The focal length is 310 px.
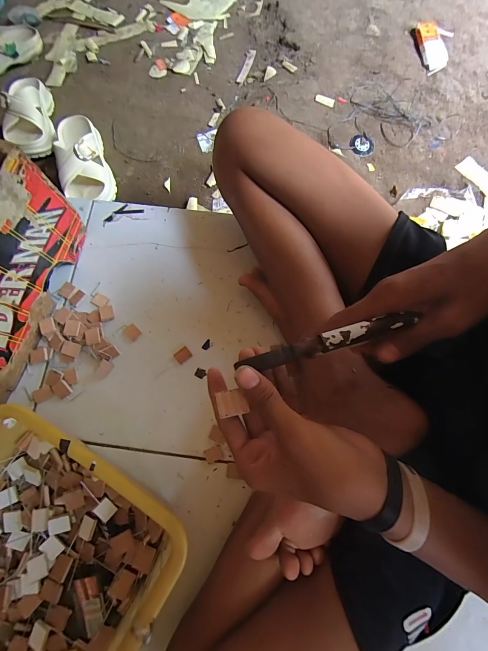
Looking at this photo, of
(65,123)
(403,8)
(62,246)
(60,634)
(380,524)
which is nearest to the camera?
(380,524)

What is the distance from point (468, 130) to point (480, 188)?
152 mm

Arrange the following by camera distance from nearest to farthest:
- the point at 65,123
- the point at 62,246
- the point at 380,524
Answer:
the point at 380,524
the point at 62,246
the point at 65,123

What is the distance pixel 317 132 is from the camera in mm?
690

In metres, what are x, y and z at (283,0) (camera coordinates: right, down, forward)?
(0.106, -0.868, 0.827)

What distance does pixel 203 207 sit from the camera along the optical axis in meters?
0.667

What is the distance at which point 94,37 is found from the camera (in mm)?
871

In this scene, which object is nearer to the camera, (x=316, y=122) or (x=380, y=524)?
(x=380, y=524)

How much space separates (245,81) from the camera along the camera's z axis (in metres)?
0.811

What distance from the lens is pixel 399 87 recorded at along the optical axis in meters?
0.700

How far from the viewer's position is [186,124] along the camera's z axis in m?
0.751

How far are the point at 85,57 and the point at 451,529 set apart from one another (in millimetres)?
1229

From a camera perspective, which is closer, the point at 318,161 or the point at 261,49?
the point at 318,161

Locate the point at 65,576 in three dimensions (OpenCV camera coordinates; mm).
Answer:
(-204, 286, 354)

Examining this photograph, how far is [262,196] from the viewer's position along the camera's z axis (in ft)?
1.360

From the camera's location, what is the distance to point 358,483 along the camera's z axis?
0.202 metres

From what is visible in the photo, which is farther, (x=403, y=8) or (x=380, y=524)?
(x=403, y=8)

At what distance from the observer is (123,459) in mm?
438

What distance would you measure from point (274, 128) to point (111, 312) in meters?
0.352

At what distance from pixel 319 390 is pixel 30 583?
0.385 metres

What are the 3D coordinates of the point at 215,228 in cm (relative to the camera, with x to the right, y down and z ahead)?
(-4.8, -16.6, 53.1)

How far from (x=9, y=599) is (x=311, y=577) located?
1.120ft

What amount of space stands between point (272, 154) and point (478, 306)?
0.302 m
